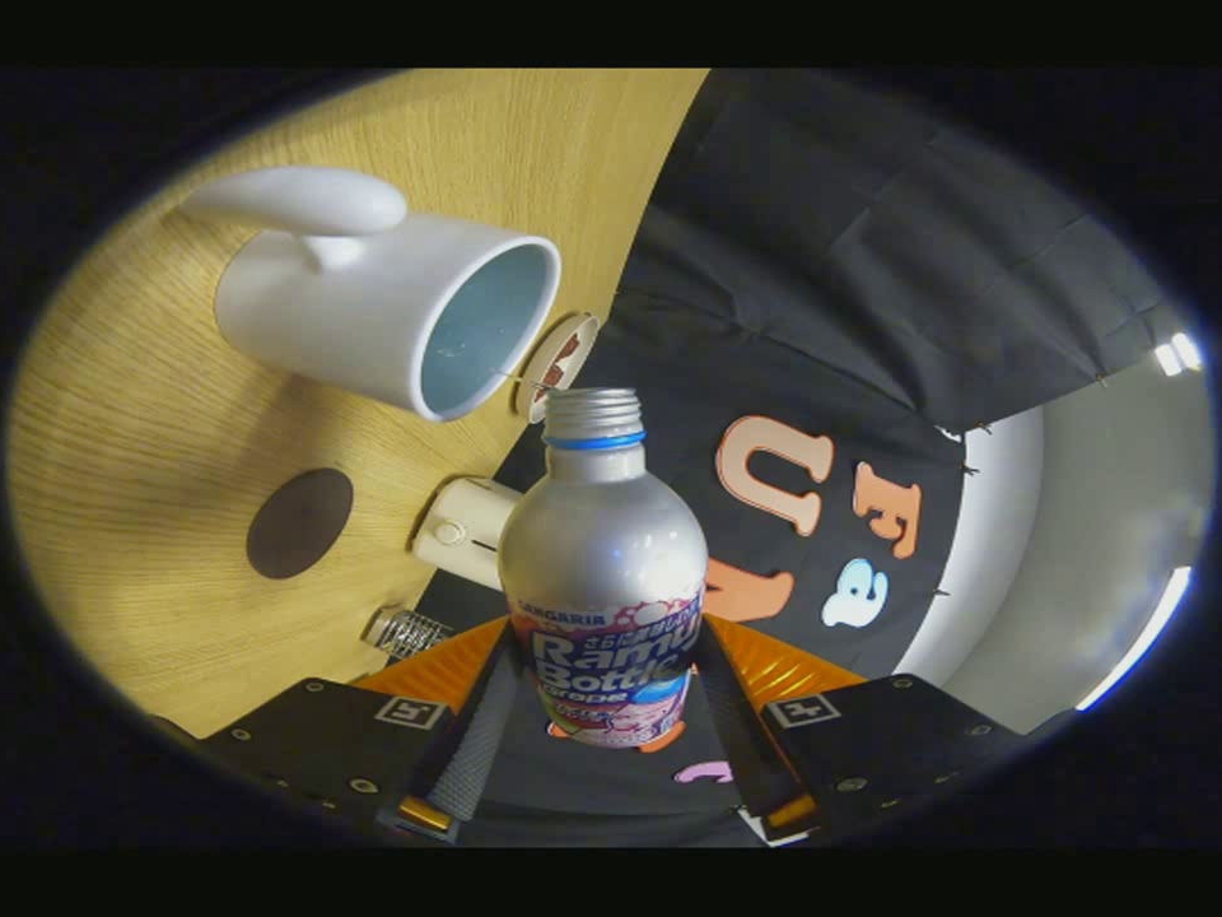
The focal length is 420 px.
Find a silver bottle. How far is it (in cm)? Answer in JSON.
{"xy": [602, 561], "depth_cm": 10.2}
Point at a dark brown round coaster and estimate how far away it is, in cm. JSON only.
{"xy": [301, 524], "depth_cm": 20.5}
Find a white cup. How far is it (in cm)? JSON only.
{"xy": [385, 306], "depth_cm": 7.9}
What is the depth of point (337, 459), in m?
0.222
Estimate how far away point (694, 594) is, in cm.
11.5
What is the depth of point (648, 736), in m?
0.130
